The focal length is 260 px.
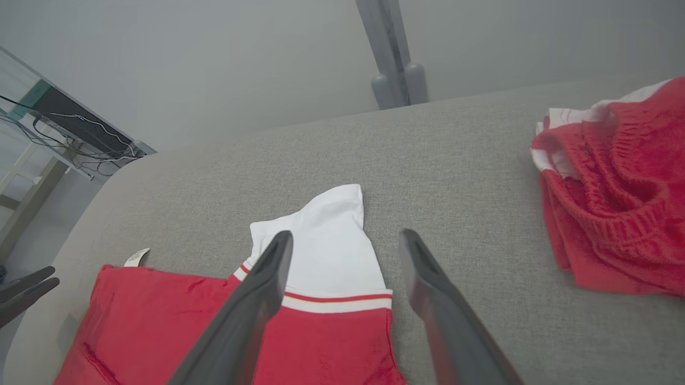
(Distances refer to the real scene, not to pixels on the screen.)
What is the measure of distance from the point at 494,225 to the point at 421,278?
0.496 feet

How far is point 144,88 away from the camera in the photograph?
0.73 m

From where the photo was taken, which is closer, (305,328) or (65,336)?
(305,328)

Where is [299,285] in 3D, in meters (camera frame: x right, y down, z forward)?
(-0.037, 0.082, 0.230)

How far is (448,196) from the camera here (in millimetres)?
230

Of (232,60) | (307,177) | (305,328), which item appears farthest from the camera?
(232,60)

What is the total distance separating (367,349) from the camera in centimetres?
18.1

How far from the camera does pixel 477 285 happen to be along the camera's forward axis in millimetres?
185

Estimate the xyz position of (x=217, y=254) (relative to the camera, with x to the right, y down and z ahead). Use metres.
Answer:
(-0.141, 0.070, 0.297)

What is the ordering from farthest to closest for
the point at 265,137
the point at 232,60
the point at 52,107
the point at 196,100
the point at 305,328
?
1. the point at 52,107
2. the point at 196,100
3. the point at 232,60
4. the point at 265,137
5. the point at 305,328

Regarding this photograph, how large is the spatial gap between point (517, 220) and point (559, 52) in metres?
0.46

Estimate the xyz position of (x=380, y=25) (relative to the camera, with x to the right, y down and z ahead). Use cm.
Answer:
(7.2, -31.4, 48.9)

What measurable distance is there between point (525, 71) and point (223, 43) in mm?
629

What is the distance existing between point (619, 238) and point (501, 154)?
0.388ft

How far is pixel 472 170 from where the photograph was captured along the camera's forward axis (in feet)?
0.78

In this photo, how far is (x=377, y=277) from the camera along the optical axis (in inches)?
8.10

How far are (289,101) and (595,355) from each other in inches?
27.21

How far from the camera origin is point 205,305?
262 mm

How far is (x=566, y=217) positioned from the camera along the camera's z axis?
17.1cm

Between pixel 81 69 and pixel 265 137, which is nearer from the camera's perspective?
pixel 265 137

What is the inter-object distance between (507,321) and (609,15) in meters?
0.54

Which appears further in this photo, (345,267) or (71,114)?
(71,114)

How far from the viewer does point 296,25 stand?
19.95 inches
